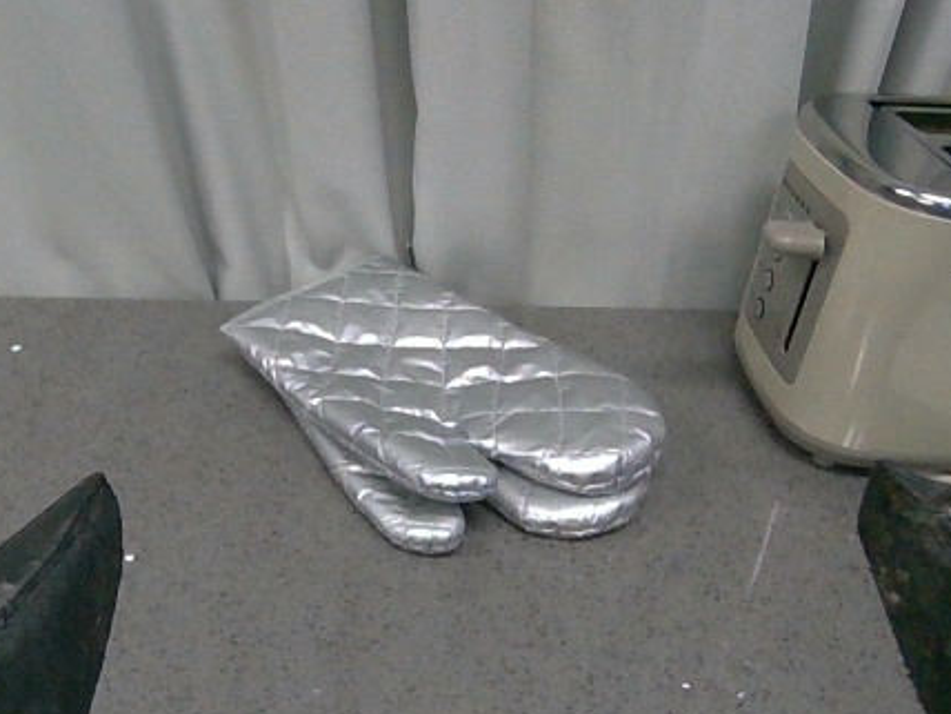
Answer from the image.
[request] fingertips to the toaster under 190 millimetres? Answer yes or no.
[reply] No.
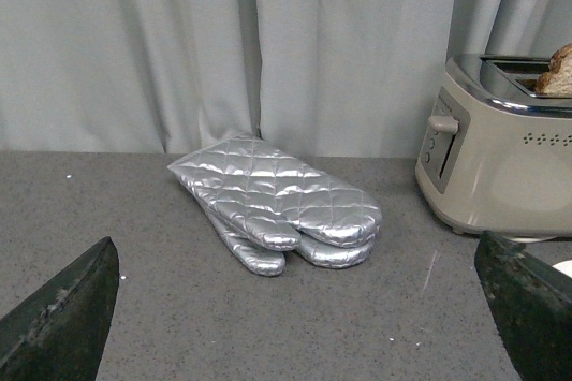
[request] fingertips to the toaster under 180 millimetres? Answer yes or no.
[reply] No.
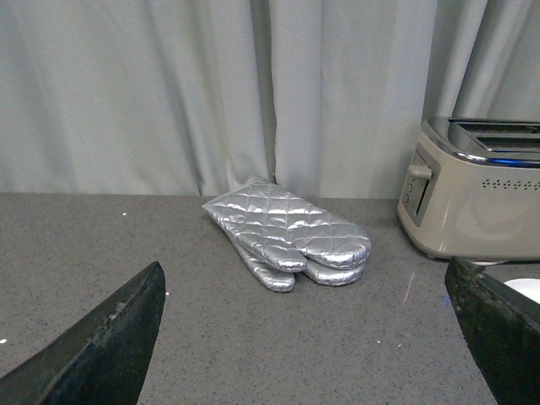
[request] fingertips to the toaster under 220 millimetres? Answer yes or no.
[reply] No.
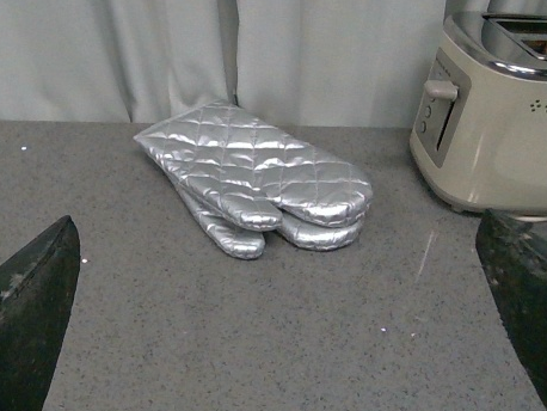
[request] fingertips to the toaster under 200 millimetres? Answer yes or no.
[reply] No.
